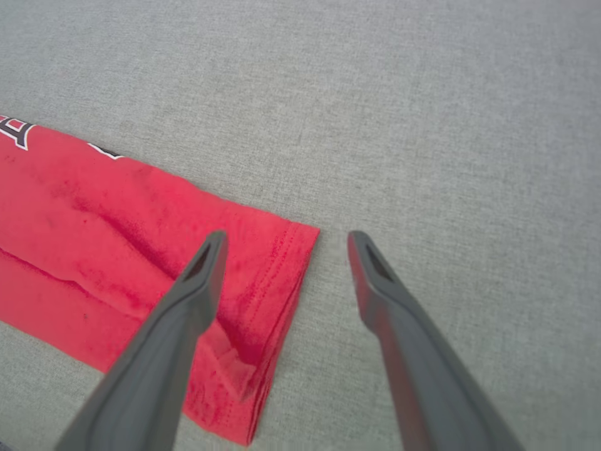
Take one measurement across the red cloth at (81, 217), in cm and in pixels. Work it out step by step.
True span ≈ 13.1 cm
Edges: (35, 336), (107, 152)
Apparent span = √((107 − 35)² + (336 − 152)²) = 198 px
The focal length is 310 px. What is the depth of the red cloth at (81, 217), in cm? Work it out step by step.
Distance = focal length × true span / apparent span = 310 × 13.1 / 198 = 20.5 cm
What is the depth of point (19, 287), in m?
0.201
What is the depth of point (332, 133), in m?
0.205
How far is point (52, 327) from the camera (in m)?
0.192
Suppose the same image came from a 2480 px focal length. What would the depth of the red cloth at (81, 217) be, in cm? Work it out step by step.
Distance = focal length × true span / apparent span = 2480 × 13.1 / 198 = 164.1 cm
